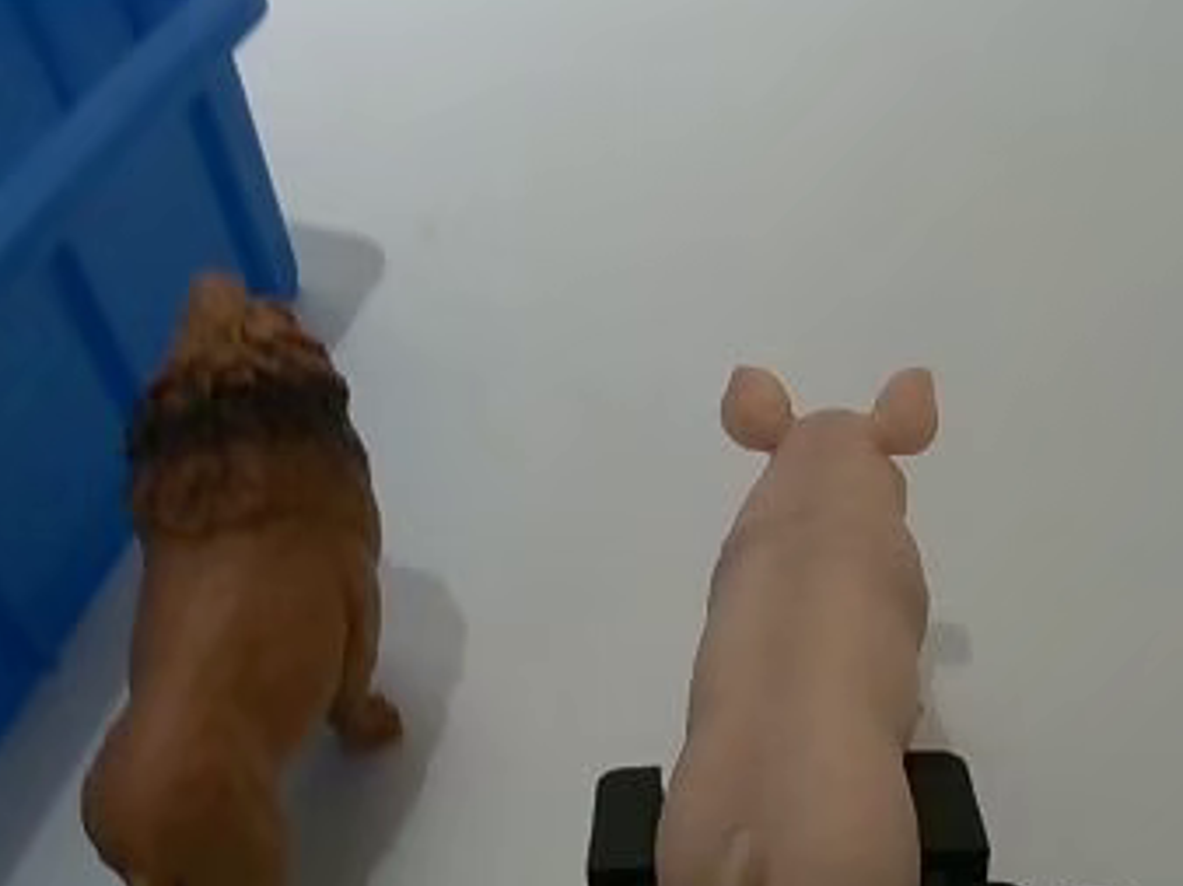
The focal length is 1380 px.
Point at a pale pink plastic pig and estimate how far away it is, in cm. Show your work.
Position in the image: (803, 628)
Opposite edges: (686, 714), (917, 723)
Apparent size = sqrt((917 - 686)**2 + (723 - 714)**2) = 231 px
True size ~ 2.7 cm
Distance = focal length * true size / apparent size = 1380 * 2.7 / 231 = 16.1 cm
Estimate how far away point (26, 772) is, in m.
0.224
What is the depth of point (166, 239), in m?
0.253
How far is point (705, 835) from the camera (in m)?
0.152
